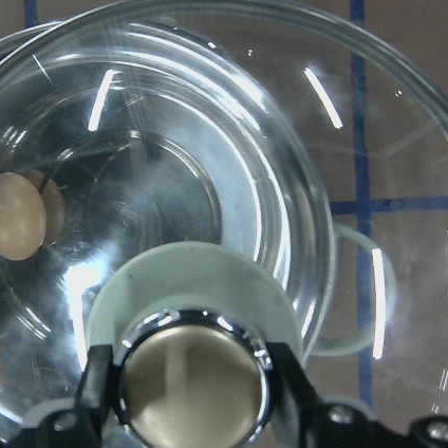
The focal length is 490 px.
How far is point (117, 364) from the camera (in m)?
0.14
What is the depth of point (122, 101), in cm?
25.4
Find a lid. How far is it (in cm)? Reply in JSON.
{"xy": [204, 117], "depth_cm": 26.2}
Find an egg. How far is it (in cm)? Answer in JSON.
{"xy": [12, 209], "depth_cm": 24.9}
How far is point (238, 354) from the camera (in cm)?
13.1
